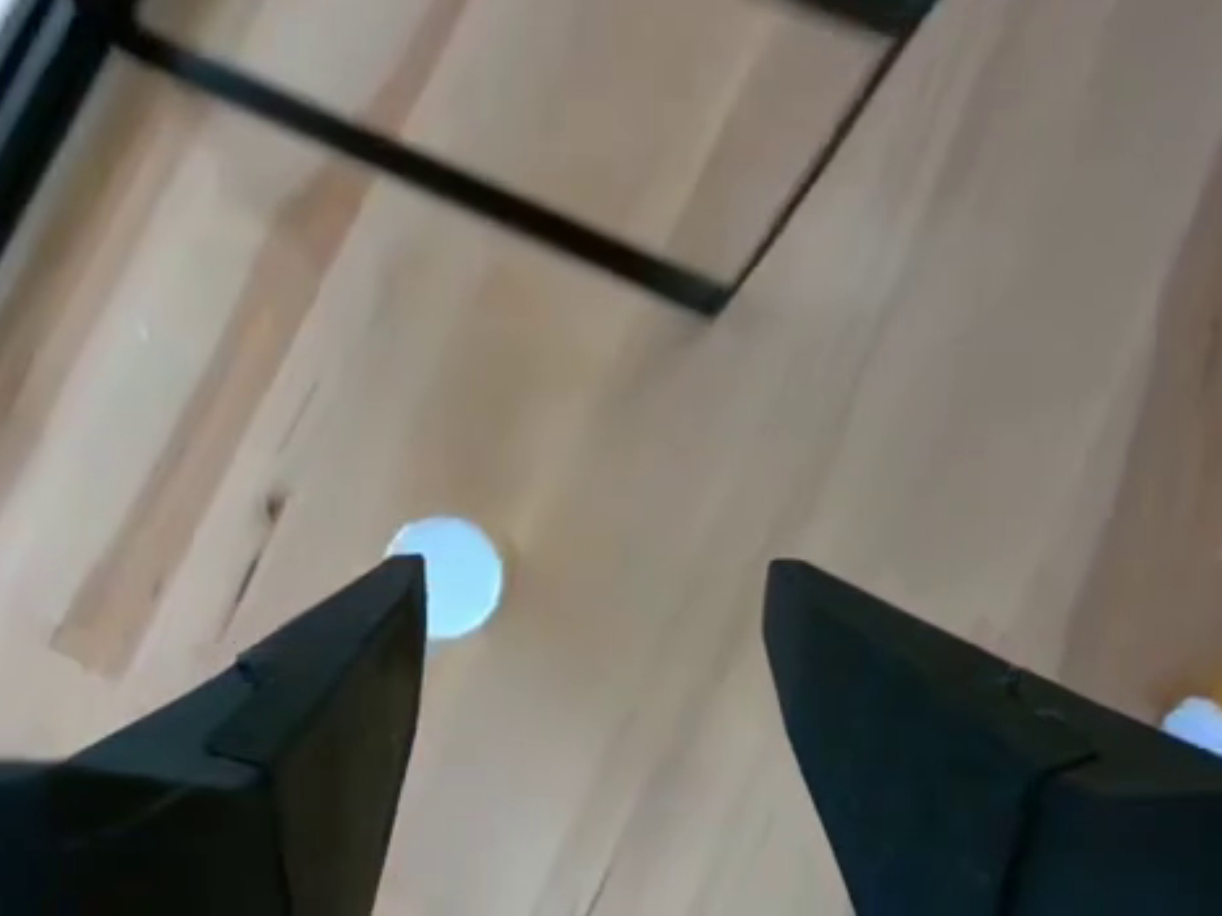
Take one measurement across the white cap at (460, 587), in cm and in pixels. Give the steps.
Real size ≈ 3.4 cm
Edge pixels: (428, 520), (479, 626)
Size in pixels = √((479 − 428)² + (626 − 520)²) = 118 px
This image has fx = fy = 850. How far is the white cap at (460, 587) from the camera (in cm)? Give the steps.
Distance = focal length × real size ÷ size in pixels = 850 × 3.4 ÷ 118 = 24.5 cm
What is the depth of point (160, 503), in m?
0.257
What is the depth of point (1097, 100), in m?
0.253
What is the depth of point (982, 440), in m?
0.247
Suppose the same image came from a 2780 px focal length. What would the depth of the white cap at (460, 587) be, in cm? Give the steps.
Distance = focal length × real size ÷ size in pixels = 2780 × 3.4 ÷ 118 = 80.1 cm
